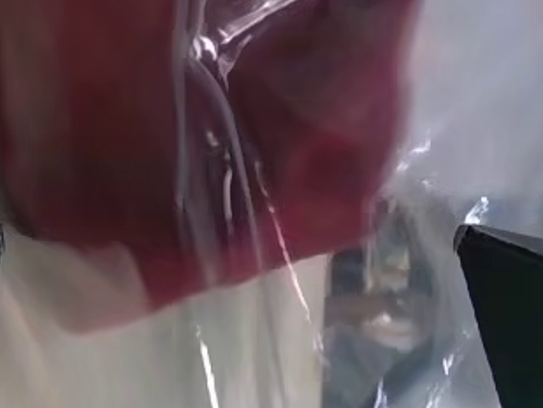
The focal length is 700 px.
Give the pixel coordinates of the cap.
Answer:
[83,18]

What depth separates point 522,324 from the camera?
3.78 inches

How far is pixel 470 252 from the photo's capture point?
0.111 meters

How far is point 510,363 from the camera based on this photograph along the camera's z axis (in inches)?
3.88

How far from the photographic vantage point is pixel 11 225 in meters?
0.108

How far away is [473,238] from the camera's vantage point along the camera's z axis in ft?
0.364
